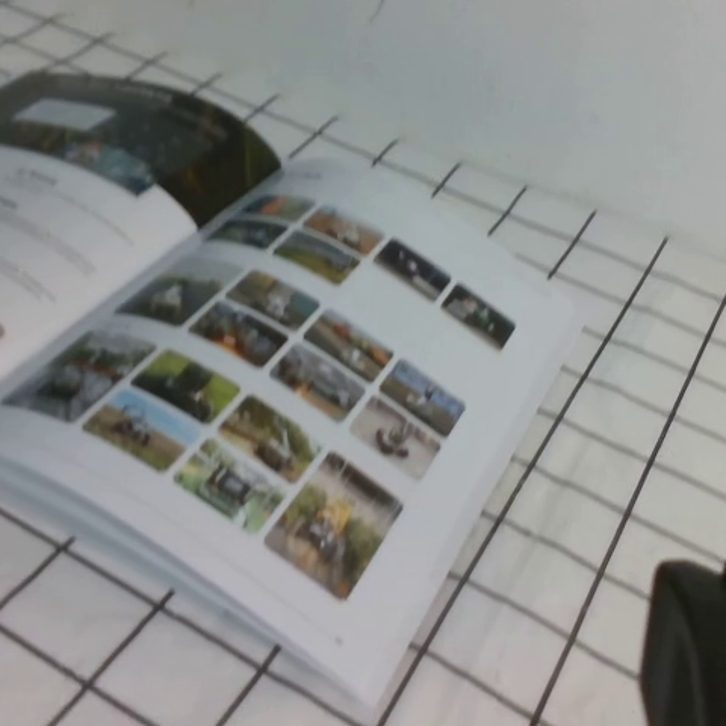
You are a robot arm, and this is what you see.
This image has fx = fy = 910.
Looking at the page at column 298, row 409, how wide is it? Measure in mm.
198 mm
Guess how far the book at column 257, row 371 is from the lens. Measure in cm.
41.3 cm
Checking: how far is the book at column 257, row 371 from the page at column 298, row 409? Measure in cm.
2.6 cm
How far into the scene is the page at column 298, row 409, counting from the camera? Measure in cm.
40.7 cm
